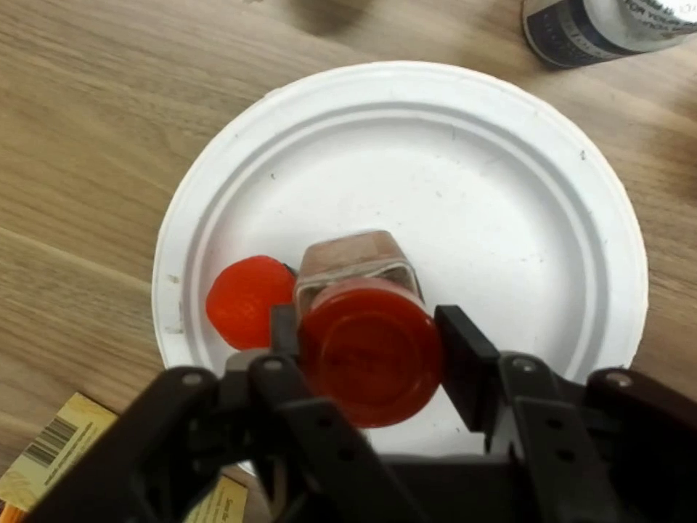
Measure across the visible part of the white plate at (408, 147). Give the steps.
True size ≈ 20.0 cm
Edges: (166, 215), (637, 223)
Apparent size = √((637 − 166)² + (223 − 215)²) = 471 px
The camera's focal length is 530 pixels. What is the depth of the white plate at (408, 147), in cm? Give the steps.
Distance = focal length × true size / apparent size = 530 × 20.0 / 471 = 22.5 cm
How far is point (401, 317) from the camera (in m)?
0.151
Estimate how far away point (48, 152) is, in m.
0.260
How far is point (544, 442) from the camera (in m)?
0.092
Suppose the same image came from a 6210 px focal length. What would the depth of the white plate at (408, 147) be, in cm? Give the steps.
Distance = focal length × true size / apparent size = 6210 × 20.0 / 471 = 263.7 cm
